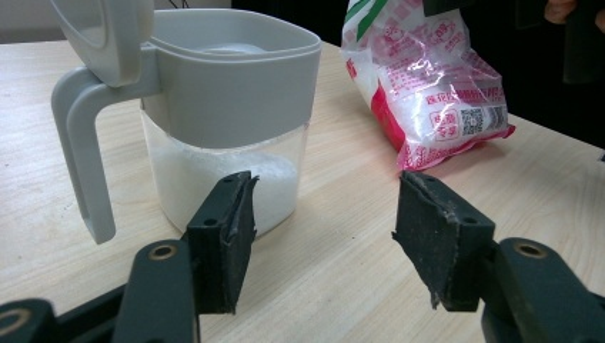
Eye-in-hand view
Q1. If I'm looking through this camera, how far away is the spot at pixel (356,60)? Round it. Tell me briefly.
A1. The spot at pixel (356,60) lies at roughly 30 cm from the camera.

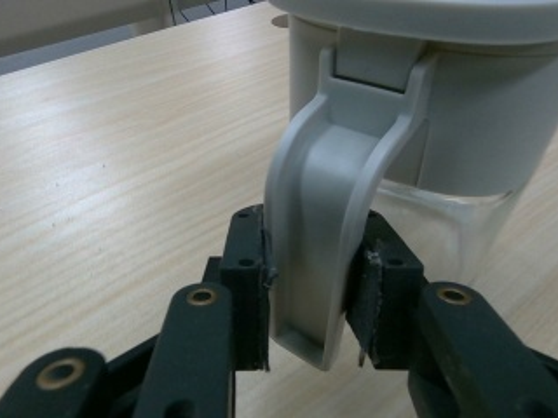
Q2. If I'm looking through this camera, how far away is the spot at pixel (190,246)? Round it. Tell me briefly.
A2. The spot at pixel (190,246) lies at roughly 18 cm from the camera.

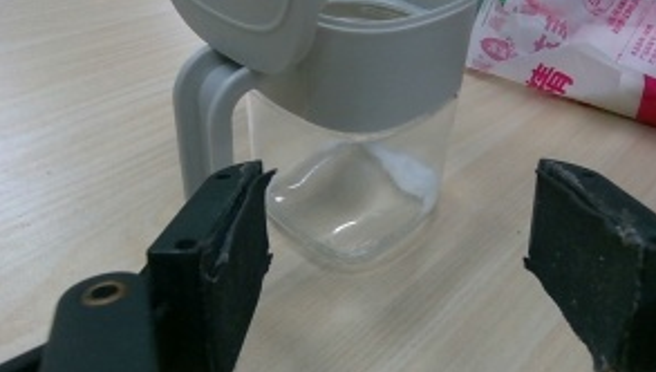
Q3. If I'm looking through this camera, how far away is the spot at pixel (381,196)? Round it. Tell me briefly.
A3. The spot at pixel (381,196) lies at roughly 22 cm from the camera.

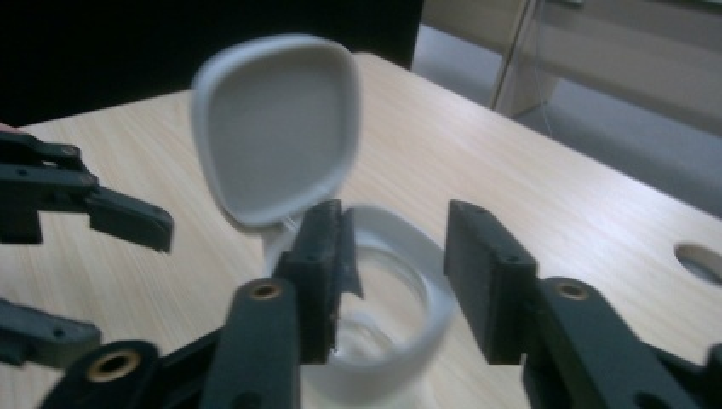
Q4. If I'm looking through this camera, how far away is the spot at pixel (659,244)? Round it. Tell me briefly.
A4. The spot at pixel (659,244) lies at roughly 34 cm from the camera.

